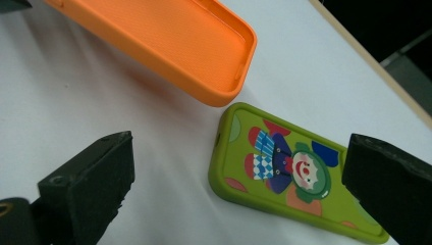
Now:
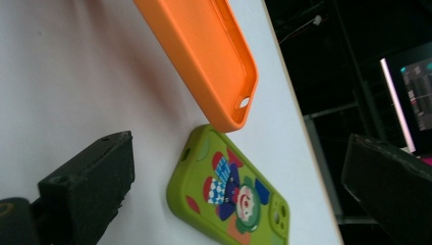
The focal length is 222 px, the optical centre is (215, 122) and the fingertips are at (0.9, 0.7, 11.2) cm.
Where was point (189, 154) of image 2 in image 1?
[219, 139]
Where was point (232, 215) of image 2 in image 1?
[290, 186]
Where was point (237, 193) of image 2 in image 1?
[291, 162]
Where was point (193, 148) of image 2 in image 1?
[222, 132]
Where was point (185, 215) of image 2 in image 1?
[231, 197]
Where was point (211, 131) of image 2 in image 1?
[239, 109]
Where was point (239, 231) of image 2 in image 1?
[305, 200]
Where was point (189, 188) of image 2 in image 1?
[226, 170]
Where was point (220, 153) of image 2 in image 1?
[256, 128]
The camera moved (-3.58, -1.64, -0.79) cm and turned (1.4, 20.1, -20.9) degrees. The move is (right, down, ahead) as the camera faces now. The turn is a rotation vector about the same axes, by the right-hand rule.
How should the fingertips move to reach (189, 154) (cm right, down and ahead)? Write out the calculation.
In image 1: (219, 139)
Lens distortion: small
With the camera's turn undone = (219, 139) rotated by (-1.4, -20.1, 20.9) degrees = (132, 131)
Shift in x = 132 - 189 = -57 px
Pixels from centre = 132 - 215 = -83 px
Depth = (focal length × move right - pixels from centre × move ahead) / shift = (222 × (-3.58) - (-83) × (-0.79)) / (-57) = (-794.76 - 65.57) / (-57) = -860.33 / (-57) = 15.1 cm
Right of the camera = (x - centre x) × depth / focal length = (189 - 215) × 15.1 / 222 = -1.8 cm
Down from the camera = (y - centre y) × depth / focal length = (154 - 122) × 15.1 / 222 = 2.2 cm
From the fingertips = (right, down, depth) - fingertips = (-1.8, 2.2, 15.1) - (0.9, 0.7, 11.2) = (-2.7, 1.5, 3.9) cm
Would closing now pinch that exact spot? no
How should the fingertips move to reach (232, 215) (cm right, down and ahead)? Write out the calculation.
In image 1: (290, 186)
Lens distortion: small
With the camera's turn undone = (290, 186) rotated by (-1.4, -20.1, 20.9) degrees = (184, 198)
Shift in x = 184 - 232 = -48 px
Pixels from centre = 184 - 215 = -31 px
Depth = (focal length × move right - pixels from centre × move ahead) / shift = (222 × (-3.58) - (-31) × (-0.79)) / (-48) = (-794.76 - 24.49) / (-48) = -819.25 / (-48) = 17.1 cm
Right of the camera = (x - centre x) × depth / focal length = (232 - 215) × 17.1 / 222 = 1.3 cm
Down from the camera = (y - centre y) × depth / focal length = (215 - 122) × 17.1 / 222 = 7.2 cm
From the fingertips = (right, down, depth) - fingertips = (1.3, 7.2, 17.1) - (0.9, 0.7, 11.2) = (0.4, 6.5, 5.9) cm
Would closing now pinch that exact spot? no
